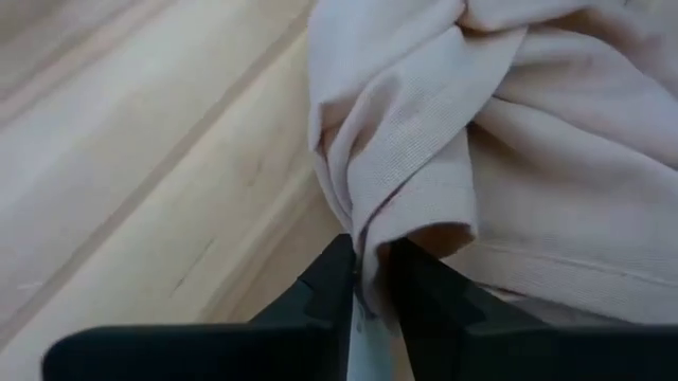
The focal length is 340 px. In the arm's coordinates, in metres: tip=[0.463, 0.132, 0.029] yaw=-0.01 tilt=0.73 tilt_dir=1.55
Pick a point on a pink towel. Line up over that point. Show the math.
Pink towel: at (509, 159)
Where the gripper would land: (372, 249)
Gap right in the picture ~ 0.057 m
Gap up in the picture ~ 0.038 m
Picture right, in the arm's axes = (cos(yaw), sin(yaw)) = (cos(-0.01), sin(-0.01)) = (1.000, -0.010)
Picture up, in the arm's axes = (-sin(yaw), cos(yaw)) = (0.010, 1.000)
Move = gap right * picture right + gap up * picture up = 0.057 * (1.000, -0.010) + 0.038 * (0.010, 1.000) = (0.057, 0.037) m
Goal = tip + move = (0.463, 0.132) + (0.057, 0.037) = (0.520, 0.169) m
Distance to move = sqrt(0.057**2 + 0.037**2) = 0.068 m
Lined up before moving (within 0.02 m)? 0.068 >= 0.02, so no
